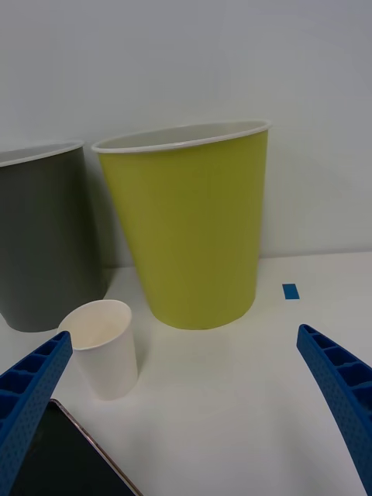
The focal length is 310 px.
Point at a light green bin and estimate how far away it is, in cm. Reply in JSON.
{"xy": [194, 233], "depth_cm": 31.8}
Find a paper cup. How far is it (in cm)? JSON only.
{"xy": [105, 349], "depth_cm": 26.8}
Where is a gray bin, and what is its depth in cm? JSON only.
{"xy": [43, 241], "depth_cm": 36.9}
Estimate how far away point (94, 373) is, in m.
0.284
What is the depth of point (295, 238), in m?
0.511
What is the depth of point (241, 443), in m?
0.254
